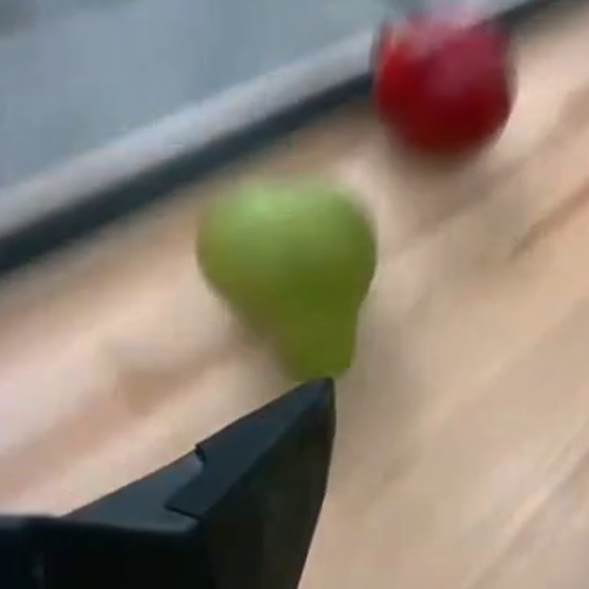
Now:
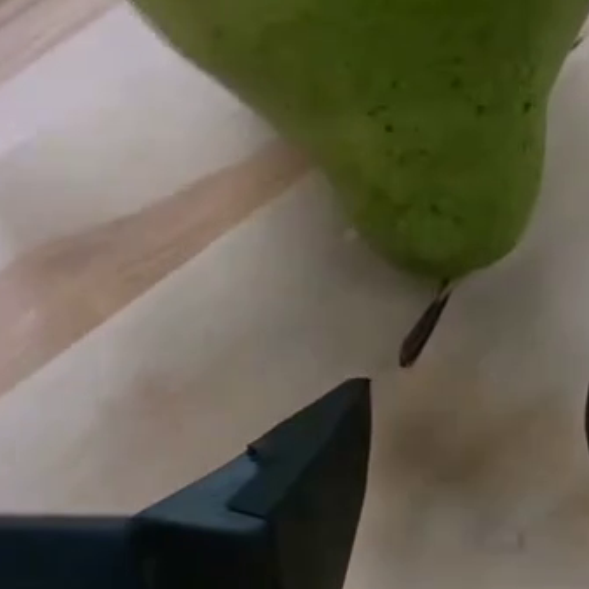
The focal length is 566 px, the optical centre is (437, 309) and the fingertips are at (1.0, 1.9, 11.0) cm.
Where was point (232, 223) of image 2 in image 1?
[220, 368]
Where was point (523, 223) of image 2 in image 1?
[353, 354]
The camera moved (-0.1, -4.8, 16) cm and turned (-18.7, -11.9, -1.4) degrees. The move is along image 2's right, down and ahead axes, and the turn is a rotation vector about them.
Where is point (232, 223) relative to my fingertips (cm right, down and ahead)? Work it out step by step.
Match in image 1: (220, 368)
Lens distortion: small
Without the rotation = (220, 368) rotated by (18.7, 11.9, 1.4) degrees = (345, 178)
Parallax in x = 345 − 232 = 113 px
Pixels from centre = 345 − 437 = -92 px
Depth = (focal length × move right − pixels from centre × move ahead) ÷ parallax = (566 × (-0.1) − (-92) × 16) ÷ 113 = (-56.6 − (-1472)) ÷ 113 = 1415.4 ÷ 113 = 12.5 cm
Right of the camera = (x − centre x) × depth ÷ focal length = (232 − 437) × 12.5 ÷ 566 = -4.5 cm
Down from the camera = (y − centre y) × depth ÷ focal length = (223 − 309) × 12.5 ÷ 566 = -1.9 cm
From the fingertips = (right, down, depth) − fingertips = (-4.5, -1.9, 12.5) − (1.0, 1.9, 11.0) = (-5.5, -3.8, 1.5) cm
Between the fingers? no
